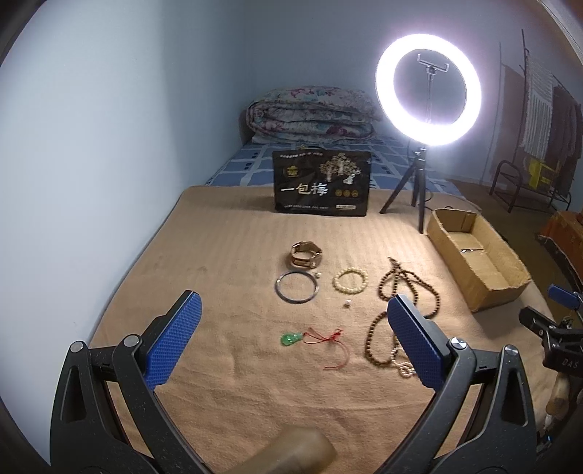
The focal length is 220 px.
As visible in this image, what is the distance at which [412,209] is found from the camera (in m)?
0.584

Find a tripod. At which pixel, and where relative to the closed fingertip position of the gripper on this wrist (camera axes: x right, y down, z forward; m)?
(429, 87), offset (0.298, -0.345, 0.217)

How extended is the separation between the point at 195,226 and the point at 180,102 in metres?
0.389

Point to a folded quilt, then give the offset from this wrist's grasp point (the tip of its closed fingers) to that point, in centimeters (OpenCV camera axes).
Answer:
(309, 113), offset (9.0, -65.7, 95.3)

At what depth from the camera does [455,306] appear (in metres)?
0.307

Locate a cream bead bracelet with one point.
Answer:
[351, 280]

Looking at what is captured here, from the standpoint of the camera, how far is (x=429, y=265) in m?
0.396

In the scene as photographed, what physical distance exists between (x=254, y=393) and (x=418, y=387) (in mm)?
218

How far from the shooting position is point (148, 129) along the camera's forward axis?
426 millimetres

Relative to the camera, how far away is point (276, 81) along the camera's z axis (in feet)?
4.403

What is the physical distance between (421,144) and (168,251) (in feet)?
2.071

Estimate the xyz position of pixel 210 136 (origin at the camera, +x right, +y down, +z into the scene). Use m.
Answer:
(-0.320, -0.366, 0.785)

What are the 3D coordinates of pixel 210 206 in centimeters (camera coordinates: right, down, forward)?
(-22.5, -6.4, 58.6)

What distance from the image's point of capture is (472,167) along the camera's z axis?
1.600 meters

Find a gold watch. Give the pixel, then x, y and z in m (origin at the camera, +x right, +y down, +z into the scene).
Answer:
[305, 253], at (0.025, 0.045, 0.440)

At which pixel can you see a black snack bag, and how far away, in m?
(321,186), 0.536 m

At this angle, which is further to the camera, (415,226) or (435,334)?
(415,226)

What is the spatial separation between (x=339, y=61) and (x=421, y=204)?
4.412 ft

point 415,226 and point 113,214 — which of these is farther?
point 415,226

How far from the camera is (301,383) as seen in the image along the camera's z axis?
0.238 m

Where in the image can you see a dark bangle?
[296, 286]

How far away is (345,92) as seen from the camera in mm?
1018
